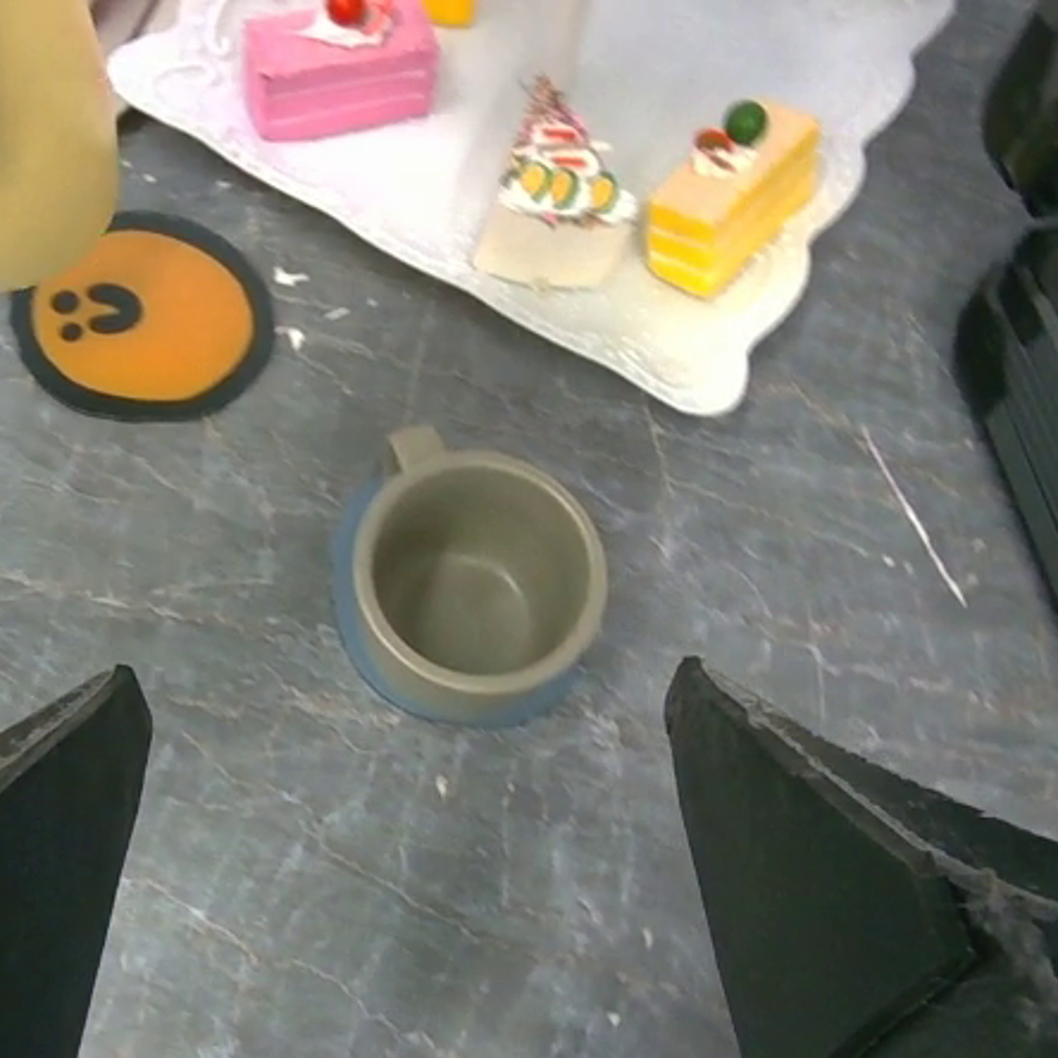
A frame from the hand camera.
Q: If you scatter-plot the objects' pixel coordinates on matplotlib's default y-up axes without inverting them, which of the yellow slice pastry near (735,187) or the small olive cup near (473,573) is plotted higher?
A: The small olive cup.
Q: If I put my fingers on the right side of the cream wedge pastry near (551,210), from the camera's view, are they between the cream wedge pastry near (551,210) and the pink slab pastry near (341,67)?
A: No.
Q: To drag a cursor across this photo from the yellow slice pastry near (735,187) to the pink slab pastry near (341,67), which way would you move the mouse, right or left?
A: Left.
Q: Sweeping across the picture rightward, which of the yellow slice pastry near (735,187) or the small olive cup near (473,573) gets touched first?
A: The small olive cup.
